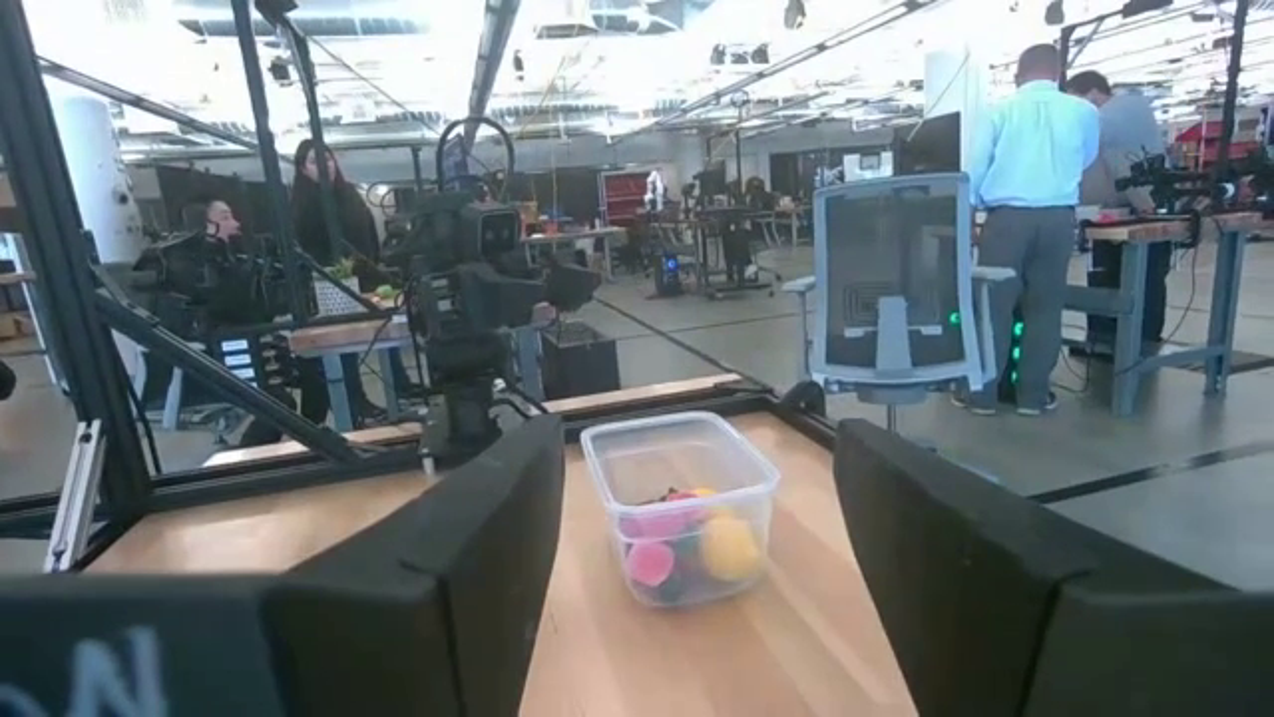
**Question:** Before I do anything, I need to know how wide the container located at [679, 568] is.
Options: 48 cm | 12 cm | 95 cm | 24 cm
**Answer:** 12 cm

